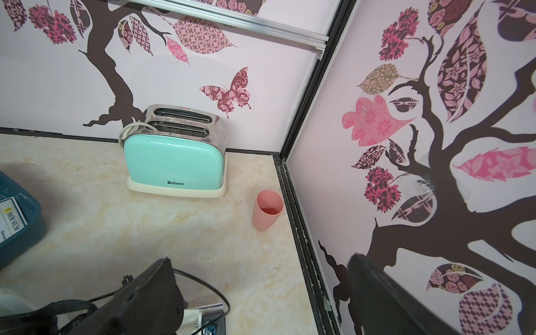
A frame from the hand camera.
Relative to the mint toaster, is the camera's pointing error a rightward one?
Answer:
yes
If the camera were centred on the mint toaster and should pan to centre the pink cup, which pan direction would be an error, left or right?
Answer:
left
